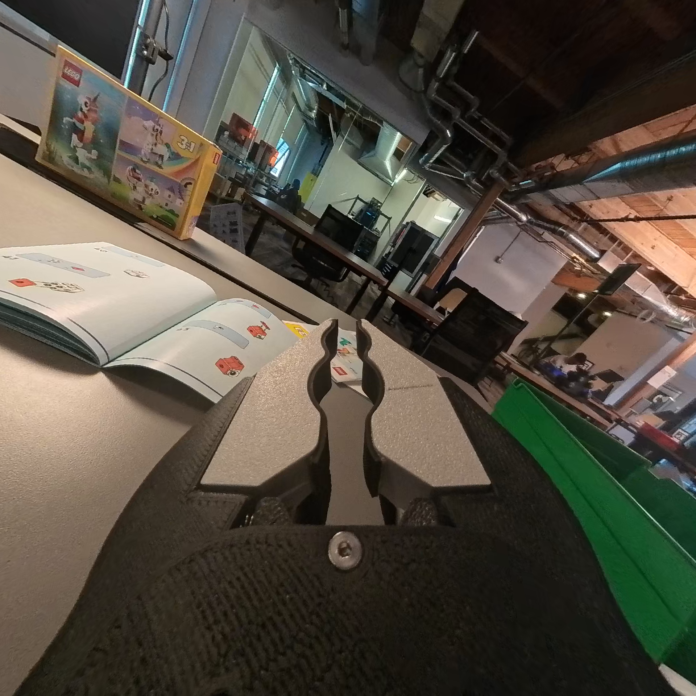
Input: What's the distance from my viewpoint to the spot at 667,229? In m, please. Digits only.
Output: 4.4
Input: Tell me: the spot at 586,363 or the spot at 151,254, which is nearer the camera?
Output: spot at 151,254
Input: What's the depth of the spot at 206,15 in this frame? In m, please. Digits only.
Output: 3.8
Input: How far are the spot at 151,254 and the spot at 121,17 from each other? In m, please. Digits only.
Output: 2.2
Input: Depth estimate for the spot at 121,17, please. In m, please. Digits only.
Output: 1.5
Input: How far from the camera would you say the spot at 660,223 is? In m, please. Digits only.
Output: 4.3
